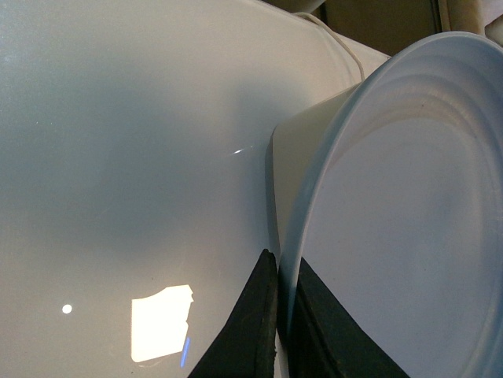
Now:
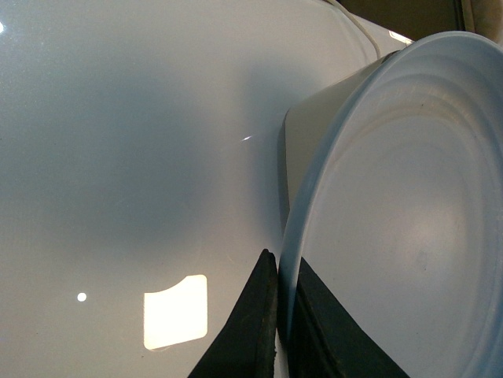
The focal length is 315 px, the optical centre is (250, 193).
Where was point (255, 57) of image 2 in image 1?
[244, 74]
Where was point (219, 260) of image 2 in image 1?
[206, 271]
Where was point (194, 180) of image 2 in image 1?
[183, 193]
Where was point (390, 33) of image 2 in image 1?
[373, 51]
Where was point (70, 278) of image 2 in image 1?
[57, 290]
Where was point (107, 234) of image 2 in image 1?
[95, 246]
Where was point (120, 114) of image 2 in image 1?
[111, 127]
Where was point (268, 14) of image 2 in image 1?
[257, 32]
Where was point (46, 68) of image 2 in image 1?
[38, 81]
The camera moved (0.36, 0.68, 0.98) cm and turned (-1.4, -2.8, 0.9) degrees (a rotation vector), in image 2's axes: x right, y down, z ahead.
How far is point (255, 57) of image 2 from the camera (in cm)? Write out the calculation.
In image 1: (244, 74)
Lens distortion: small
Corrected for the turn = (244, 74) rotated by (1.4, 2.8, -0.9) degrees = (257, 65)
Shift in y = 65 - 57 = 8 px, too small to triangulate
Depth: about 44.4 cm
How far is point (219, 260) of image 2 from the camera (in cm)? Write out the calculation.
In image 1: (206, 271)
Lens distortion: small
Corrected for the turn = (206, 271) rotated by (1.4, 2.8, -0.9) degrees = (223, 263)
Shift in x = 223 - 219 = 4 px, too small to triangulate
Depth: about 37.2 cm
